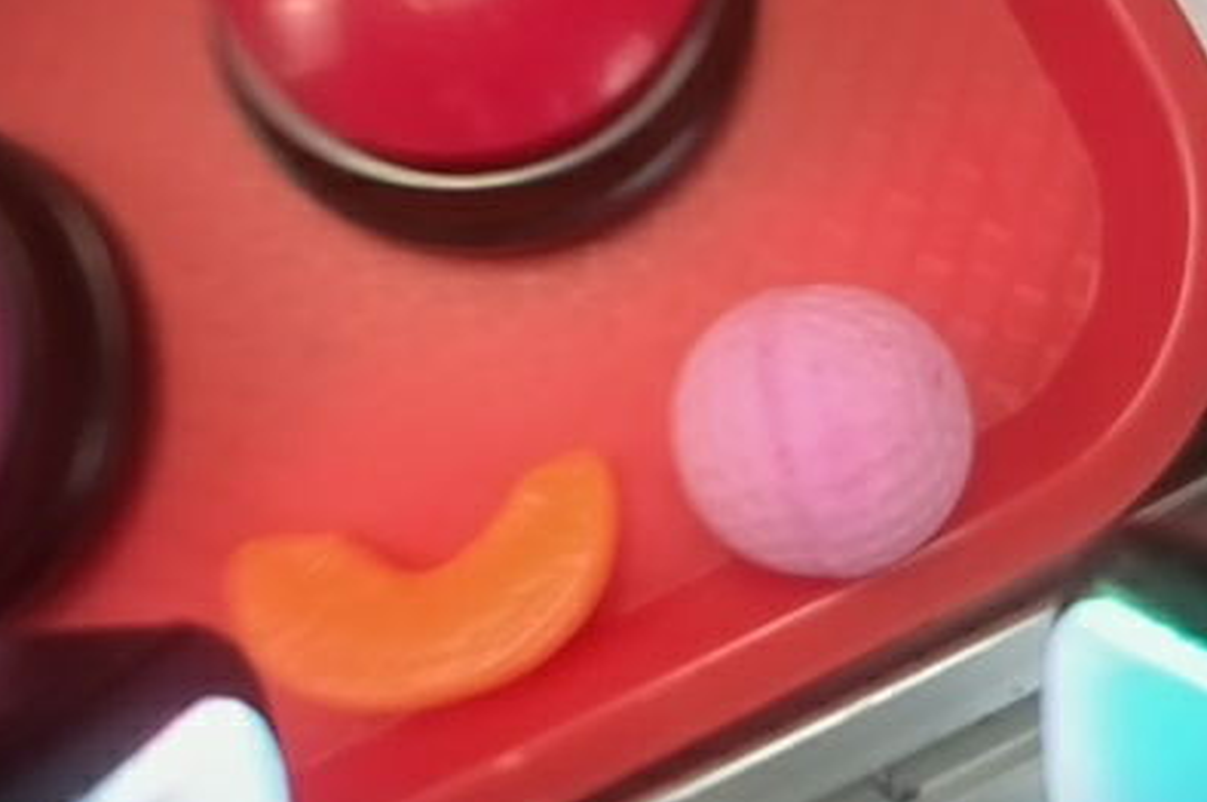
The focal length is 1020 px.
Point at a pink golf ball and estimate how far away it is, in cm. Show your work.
Position in the image: (819, 399)
Edge pixels: (675, 431), (972, 431)
Apparent span = 972 − 675 = 297 px
True span ≈ 3.9 cm
Depth = focal length × true span ÷ apparent span = 1020 × 3.9 ÷ 297 = 13.4 cm
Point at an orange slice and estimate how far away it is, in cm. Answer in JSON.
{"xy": [356, 632], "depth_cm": 14.6}
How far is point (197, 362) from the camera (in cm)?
16.0
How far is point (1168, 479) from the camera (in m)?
0.16
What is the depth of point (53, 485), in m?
0.14
